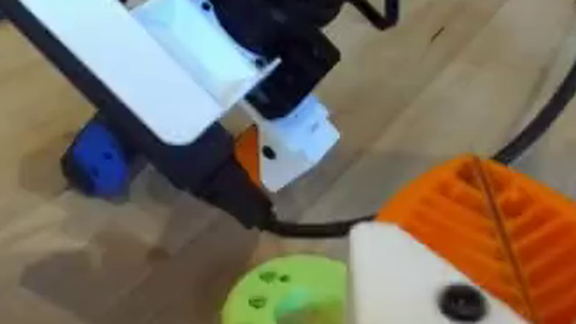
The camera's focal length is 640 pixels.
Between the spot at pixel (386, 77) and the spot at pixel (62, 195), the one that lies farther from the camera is the spot at pixel (386, 77).
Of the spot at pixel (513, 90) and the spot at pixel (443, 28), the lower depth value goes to the spot at pixel (513, 90).
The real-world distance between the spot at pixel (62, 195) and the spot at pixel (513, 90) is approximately 0.40 m.
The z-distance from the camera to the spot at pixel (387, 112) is 0.53 m.
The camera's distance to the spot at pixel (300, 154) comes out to 0.38 m.
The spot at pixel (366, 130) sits 0.51 m from the camera.
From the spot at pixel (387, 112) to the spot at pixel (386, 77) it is 0.06 m.
